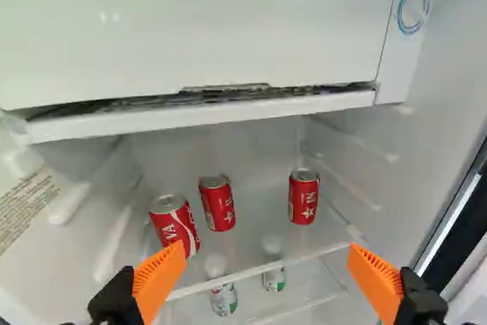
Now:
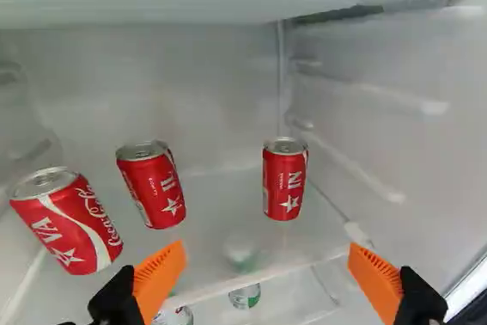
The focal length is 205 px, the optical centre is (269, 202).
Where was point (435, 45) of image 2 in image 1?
[390, 124]
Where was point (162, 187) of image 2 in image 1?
[225, 204]
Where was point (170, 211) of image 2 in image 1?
[228, 219]
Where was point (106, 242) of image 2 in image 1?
[195, 239]
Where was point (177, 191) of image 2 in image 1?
[231, 206]
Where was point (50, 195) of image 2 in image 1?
[176, 211]
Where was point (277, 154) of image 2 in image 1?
[299, 181]
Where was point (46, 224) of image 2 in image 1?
[171, 228]
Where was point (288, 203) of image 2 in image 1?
[306, 212]
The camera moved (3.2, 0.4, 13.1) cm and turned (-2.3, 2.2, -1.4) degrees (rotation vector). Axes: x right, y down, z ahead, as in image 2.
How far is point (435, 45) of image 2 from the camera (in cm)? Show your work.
Match in image 1: (390, 124)
Lens distortion: too large to triangulate
Depth ≈ 15.0 cm
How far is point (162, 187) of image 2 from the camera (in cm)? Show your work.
Match in image 1: (225, 204)
Lens distortion: small
With the camera's turn undone = (225, 204) rotated by (2.3, -2.2, 1.4) degrees = (217, 195)
Shift in x = 217 - 162 = 55 px
Pixels from centre = 217 - 269 = -52 px
Depth = (focal length * move right - pixels from centre * move ahead) / shift = (205 * 3.2 - (-52) * 13.1) / 55 = (656 - (-681.2)) / 55 = 1337.2 / 55 = 24.3 cm
